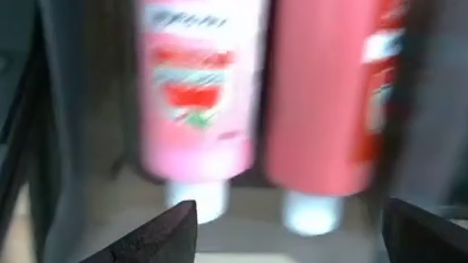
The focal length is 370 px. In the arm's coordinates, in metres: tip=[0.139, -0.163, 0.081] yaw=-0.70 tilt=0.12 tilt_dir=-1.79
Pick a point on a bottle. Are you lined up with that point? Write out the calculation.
Bottle: pixel (325, 117)
Where the gripper would land: (267, 110)
Error right in the image ≈ 0.018 m
Error up in the image ≈ 0.016 m
Image right, in the arm's axes = (cos(yaw), sin(yaw)) = (cos(-0.70), sin(-0.70)) = (0.765, -0.644)
Image up, in the arm's axes = (-sin(yaw), cos(yaw)) = (0.644, 0.765)
Move = error right * image right + error up * image up = 0.018 * (0.765, -0.644) + 0.016 * (0.644, 0.765) = (0.024, 0.001) m
New position = tip + move = (0.139, -0.163) + (0.024, 0.001) = (0.163, -0.162) m
Distance to move = sqrt(0.024^2 + 0.001^2) = 0.024 m
Lined up (within 0.02 m)? 0.024 >= 0.02, so no
